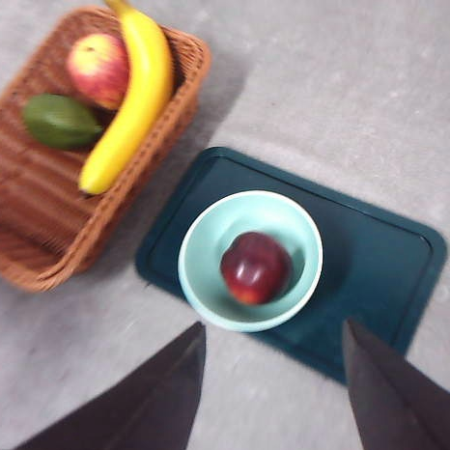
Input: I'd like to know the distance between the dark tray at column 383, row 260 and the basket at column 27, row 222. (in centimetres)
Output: My estimate is 36.5 centimetres.
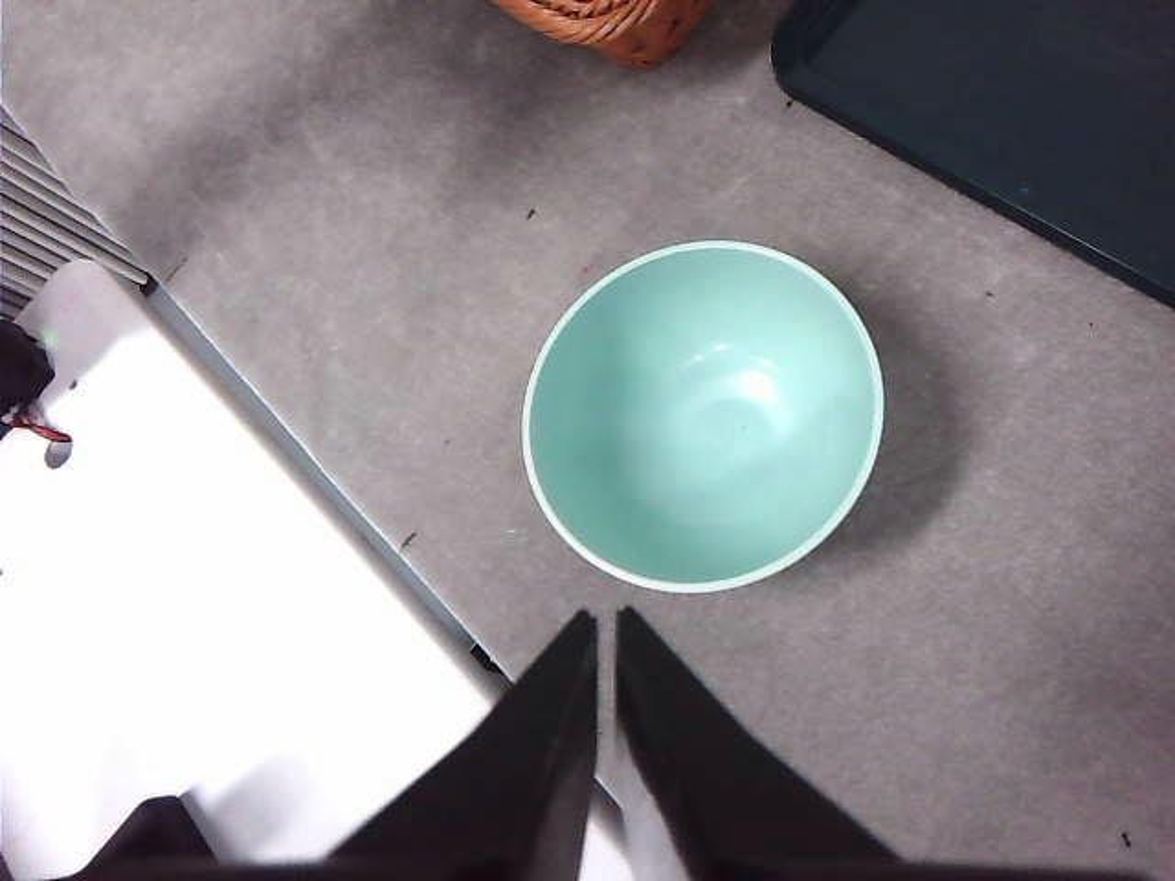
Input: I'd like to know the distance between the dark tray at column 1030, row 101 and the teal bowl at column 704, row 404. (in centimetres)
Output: My estimate is 16.6 centimetres.
